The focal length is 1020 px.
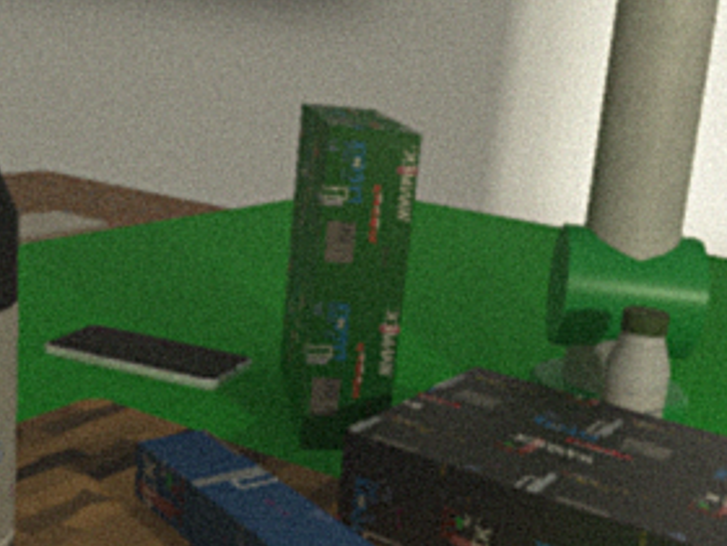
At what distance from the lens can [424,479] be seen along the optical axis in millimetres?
543

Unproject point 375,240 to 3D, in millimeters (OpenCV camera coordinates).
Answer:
(8, -21, 659)

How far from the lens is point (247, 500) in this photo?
526mm

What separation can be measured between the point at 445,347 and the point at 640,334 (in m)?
0.321

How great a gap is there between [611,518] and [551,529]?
1.28 inches

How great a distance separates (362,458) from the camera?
1.847 feet

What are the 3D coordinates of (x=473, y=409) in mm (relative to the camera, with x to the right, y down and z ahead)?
(67, 83, 618)

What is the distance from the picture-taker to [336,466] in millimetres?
664

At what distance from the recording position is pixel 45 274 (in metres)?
1.060

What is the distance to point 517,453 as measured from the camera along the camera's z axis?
556mm

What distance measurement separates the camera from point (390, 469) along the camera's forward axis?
554 millimetres

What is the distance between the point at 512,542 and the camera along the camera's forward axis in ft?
1.703
